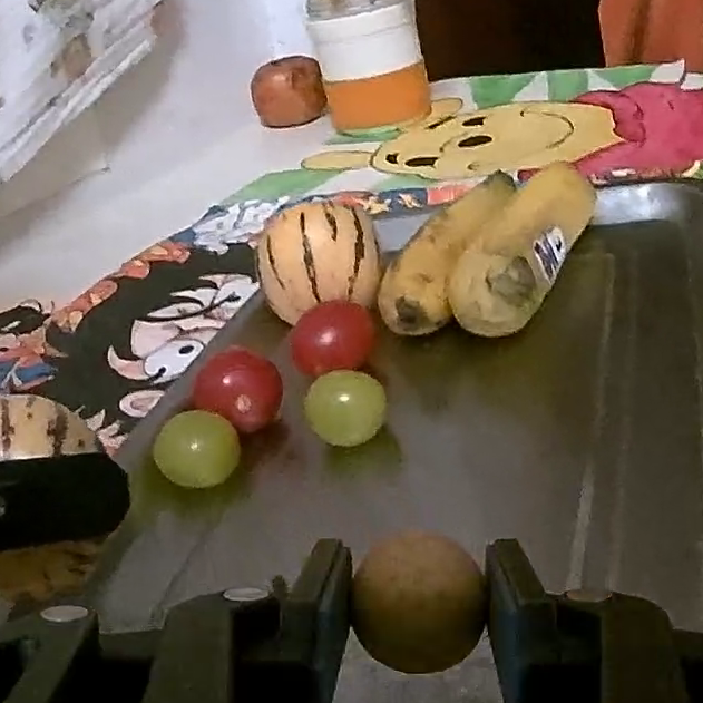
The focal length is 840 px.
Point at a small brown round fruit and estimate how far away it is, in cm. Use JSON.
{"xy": [417, 586], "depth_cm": 12.9}
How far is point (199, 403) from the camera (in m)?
0.276
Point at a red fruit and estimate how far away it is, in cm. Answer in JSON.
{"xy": [237, 384], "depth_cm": 27.1}
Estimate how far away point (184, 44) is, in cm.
63.5
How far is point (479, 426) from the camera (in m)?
0.255
